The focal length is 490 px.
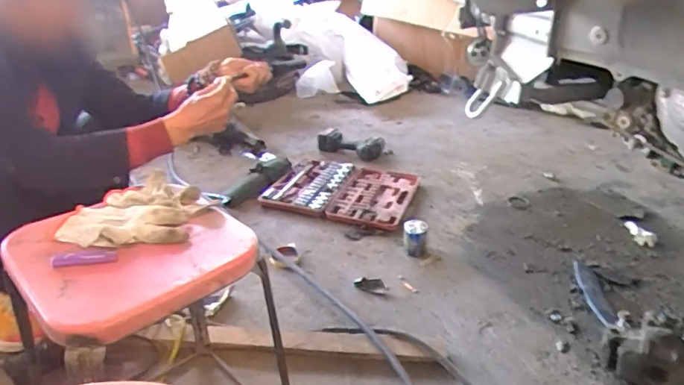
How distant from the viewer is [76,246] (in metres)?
0.659

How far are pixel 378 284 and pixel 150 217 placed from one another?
70.7cm

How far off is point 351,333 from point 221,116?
0.544 metres

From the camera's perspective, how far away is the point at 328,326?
1.136 metres

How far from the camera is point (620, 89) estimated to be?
1005 millimetres

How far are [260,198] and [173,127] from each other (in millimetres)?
649

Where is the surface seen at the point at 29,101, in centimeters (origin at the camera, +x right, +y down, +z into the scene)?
(-56.5, -16.5, 88.4)

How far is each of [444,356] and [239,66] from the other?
2.527 ft

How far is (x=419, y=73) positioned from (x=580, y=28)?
5.704 feet

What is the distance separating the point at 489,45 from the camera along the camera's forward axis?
123.2 centimetres

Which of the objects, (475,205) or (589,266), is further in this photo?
(475,205)

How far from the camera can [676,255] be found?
1.386 meters

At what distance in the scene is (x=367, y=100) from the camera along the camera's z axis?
236.0 cm

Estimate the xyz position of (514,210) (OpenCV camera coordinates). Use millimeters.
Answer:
(565, 60, 1602)

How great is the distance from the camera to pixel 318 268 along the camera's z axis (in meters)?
1.326

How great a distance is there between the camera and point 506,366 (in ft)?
3.402

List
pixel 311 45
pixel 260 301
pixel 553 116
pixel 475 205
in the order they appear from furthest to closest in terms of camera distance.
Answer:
pixel 311 45 → pixel 553 116 → pixel 475 205 → pixel 260 301

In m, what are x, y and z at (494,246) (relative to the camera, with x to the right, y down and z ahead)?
(0.439, 0.155, 1.408)

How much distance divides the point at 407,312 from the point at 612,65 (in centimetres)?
70.1

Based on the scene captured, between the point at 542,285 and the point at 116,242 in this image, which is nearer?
the point at 116,242

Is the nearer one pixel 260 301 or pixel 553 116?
pixel 260 301

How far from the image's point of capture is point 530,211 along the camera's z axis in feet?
5.193

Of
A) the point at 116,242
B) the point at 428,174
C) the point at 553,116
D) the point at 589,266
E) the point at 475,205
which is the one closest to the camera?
the point at 116,242
